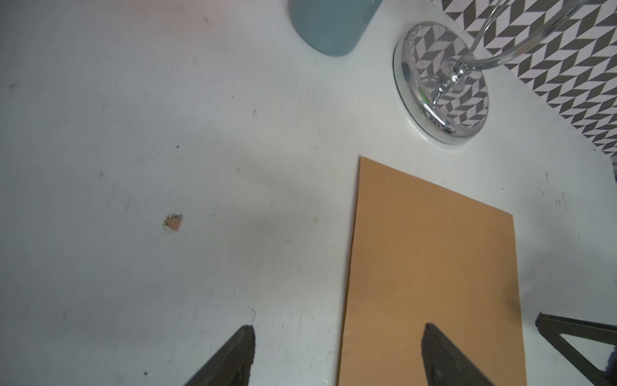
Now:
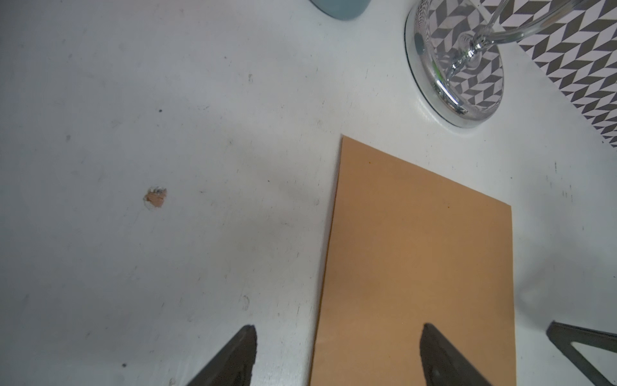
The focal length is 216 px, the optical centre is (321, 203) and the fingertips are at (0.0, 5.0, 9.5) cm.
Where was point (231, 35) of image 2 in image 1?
[237, 77]
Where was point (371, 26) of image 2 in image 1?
[362, 59]
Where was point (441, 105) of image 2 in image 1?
[429, 125]
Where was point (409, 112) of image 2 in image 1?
[400, 133]
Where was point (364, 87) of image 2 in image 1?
[357, 113]
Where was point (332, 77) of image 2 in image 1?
[328, 107]
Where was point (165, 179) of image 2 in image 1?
[181, 205]
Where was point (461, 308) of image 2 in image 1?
[467, 310]
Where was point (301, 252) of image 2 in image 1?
[303, 266]
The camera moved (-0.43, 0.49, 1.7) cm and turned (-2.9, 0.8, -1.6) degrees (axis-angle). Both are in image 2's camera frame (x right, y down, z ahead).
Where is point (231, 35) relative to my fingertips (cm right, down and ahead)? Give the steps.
Match in image 1: (237, 77)
Lens distortion: small, but non-square pixels can throw off triangulation
Depth: about 16.0 cm
Right of the camera: about -6.8 cm
Down from the camera: about -11.7 cm
From the fingertips = (right, down, depth) - fingertips = (-6.8, -11.7, 16.0) - (0.0, 5.0, 9.5) = (-6.8, -16.7, 6.5) cm
Between the fingers? no
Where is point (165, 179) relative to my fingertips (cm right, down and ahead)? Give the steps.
Match in image 1: (181, 205)
Lens distortion: small
Corrected for the turn = (181, 205) rotated by (2.9, -0.8, 1.6) degrees = (177, 190)
Shift in x = 177 - 165 = 12 px
Pixels from centre = 177 - 321 = -144 px
Depth = (focal length * move right - pixels from centre * move ahead) / shift = (216 * (-0.43) - (-144) * 1.7) / 12 = (-92.88 - (-244.8)) / 12 = 151.92 / 12 = 12.7 cm
Right of the camera: about -9.3 cm
Down from the camera: about -1.3 cm
From the fingertips = (right, down, depth) - fingertips = (-9.3, -1.3, 12.7) - (0.0, 5.0, 9.5) = (-9.3, -6.3, 3.2) cm
Between the fingers? no
